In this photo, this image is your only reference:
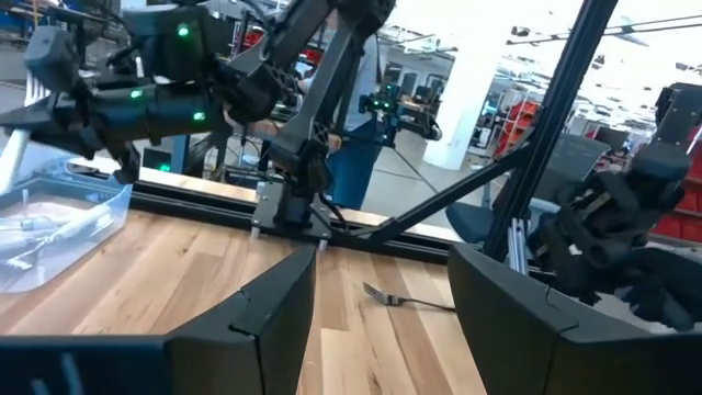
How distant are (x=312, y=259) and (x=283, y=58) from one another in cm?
40.5

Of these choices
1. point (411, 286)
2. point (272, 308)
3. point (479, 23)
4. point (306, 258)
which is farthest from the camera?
point (479, 23)

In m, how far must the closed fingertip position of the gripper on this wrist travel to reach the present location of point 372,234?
0.49

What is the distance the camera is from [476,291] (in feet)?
0.28

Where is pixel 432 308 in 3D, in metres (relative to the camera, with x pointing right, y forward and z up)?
(0.110, 0.490, -0.149)

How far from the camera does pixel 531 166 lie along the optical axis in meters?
0.58

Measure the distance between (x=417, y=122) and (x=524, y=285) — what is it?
1784mm

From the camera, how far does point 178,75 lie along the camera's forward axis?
356mm

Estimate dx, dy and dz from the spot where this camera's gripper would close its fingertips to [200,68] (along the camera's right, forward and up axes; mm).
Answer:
(-167, 254, 155)

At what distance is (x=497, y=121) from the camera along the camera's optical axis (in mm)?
4326

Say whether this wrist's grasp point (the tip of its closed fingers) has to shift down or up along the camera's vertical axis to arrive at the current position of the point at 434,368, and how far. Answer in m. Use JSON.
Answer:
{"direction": "down", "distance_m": 0.163}

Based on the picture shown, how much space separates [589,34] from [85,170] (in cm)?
78.6

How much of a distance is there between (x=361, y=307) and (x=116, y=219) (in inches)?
13.24

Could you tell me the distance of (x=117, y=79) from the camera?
0.37 metres

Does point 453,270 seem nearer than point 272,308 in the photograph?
No

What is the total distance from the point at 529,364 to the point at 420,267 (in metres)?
0.54

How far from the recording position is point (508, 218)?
61.9cm

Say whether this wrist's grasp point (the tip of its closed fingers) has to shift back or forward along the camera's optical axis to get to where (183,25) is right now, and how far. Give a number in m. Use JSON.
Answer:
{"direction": "forward", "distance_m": 0.228}

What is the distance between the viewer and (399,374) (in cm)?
36.0

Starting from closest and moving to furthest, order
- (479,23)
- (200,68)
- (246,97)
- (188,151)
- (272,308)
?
(272,308)
(200,68)
(246,97)
(188,151)
(479,23)

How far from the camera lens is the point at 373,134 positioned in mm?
1765

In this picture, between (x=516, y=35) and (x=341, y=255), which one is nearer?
(x=341, y=255)

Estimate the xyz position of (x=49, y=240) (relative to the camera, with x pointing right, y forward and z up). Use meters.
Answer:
(-0.298, 0.345, -0.039)

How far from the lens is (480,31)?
404.6cm

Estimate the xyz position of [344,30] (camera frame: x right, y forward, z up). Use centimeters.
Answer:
(-1.2, 51.2, 24.7)

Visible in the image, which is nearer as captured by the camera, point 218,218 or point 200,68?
point 200,68
